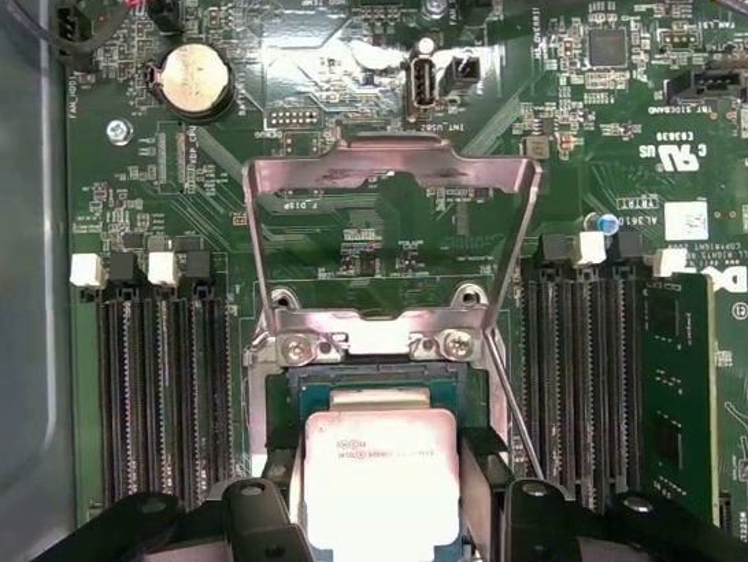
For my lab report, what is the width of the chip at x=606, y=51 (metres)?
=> around 0.012 m
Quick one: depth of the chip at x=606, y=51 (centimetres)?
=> around 16.3 cm
